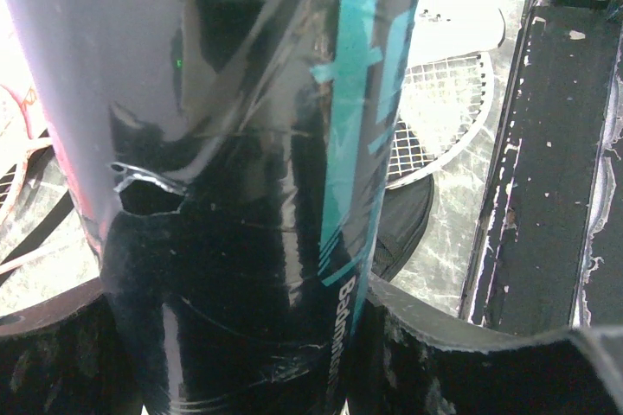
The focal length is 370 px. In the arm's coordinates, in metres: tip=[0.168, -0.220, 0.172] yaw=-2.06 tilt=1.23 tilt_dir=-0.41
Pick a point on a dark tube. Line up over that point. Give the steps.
Dark tube: pixel (221, 99)
Going straight down, the gripper lands at: (249, 253)
Gap right in the picture ≈ 0.022 m, ignoring height (the point only appears left of the landing spot because of the viewpoint)
Gap up in the picture ≈ -0.002 m
Picture right, in the arm's axes = (cos(yaw), sin(yaw)) = (cos(-2.06), sin(-2.06)) = (-0.470, -0.883)
Picture up, in the arm's axes = (-sin(yaw), cos(yaw)) = (0.883, -0.470)
Move = gap right · picture right + gap up · picture up = 0.022 · (-0.470, -0.883) + (-0.002) · (0.883, -0.470) = (-0.012, -0.018) m
Target = tip + move = (0.168, -0.220) + (-0.012, -0.018) = (0.156, -0.238) m
Distance to move = √((-0.012)² + (-0.018)²) = 0.022 m
Lined up before moving (within 0.02 m)? 0.022 ≥ 0.02, so no
